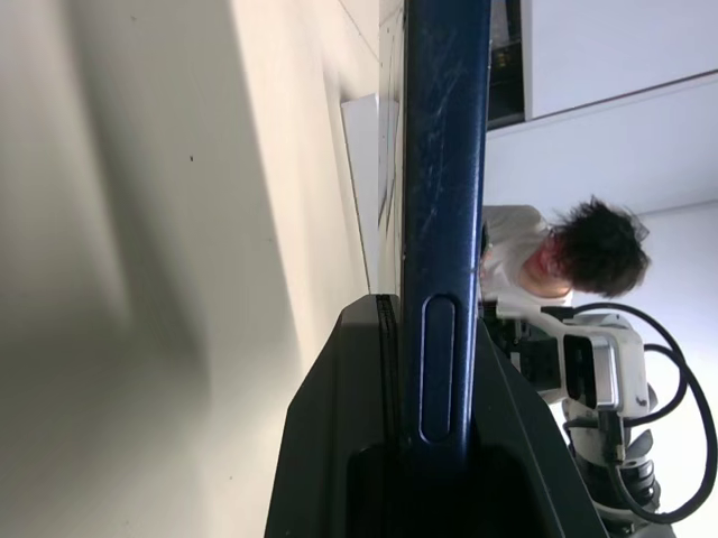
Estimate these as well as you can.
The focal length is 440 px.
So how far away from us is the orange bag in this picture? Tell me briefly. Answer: I can't find the orange bag in this picture.
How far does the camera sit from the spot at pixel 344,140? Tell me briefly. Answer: Maybe 12.4 inches.
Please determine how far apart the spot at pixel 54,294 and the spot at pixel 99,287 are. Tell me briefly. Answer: Best guess: 0.4 inches.
